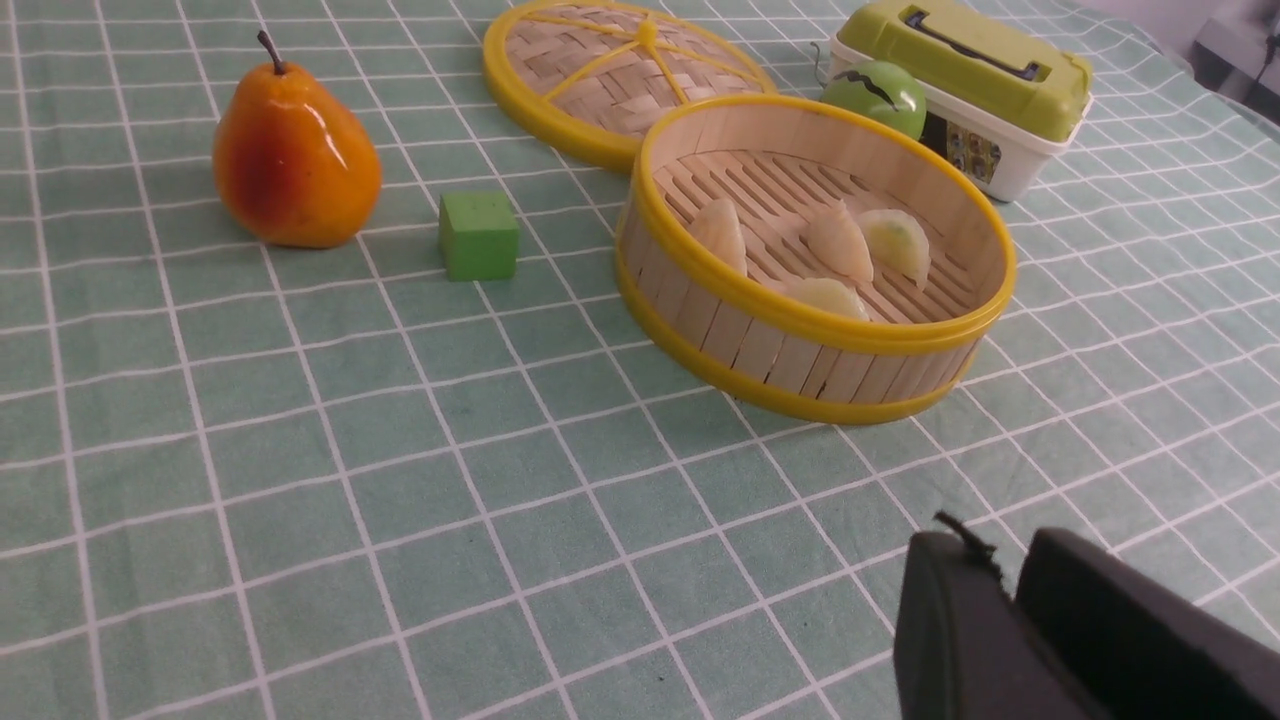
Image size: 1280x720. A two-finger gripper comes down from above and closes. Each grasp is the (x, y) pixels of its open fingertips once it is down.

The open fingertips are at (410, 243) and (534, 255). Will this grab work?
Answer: Yes

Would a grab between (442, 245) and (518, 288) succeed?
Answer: No

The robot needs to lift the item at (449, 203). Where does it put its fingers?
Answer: [[420, 252], [524, 249]]

